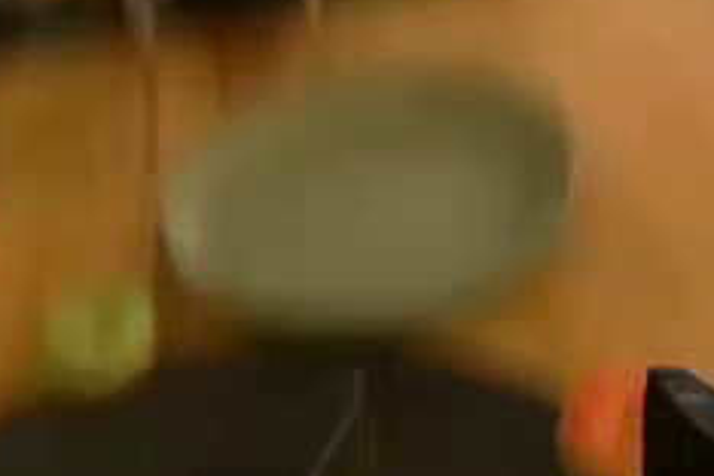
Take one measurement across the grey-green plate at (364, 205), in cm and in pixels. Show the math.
Physical span ≈ 17.8 cm
Edges: (166, 199), (566, 199)
Span in the image = 566 − 166 = 400 px
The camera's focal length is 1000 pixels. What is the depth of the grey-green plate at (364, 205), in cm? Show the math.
Depth = focal length × physical span ÷ span in the image = 1000 × 17.8 ÷ 400 = 44.5 cm
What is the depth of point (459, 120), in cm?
48.3
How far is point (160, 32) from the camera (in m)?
0.63
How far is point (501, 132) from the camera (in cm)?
46.9
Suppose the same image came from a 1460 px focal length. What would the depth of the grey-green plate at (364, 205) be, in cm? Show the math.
Depth = focal length × physical span ÷ span in the image = 1460 × 17.8 ÷ 400 = 65.0 cm
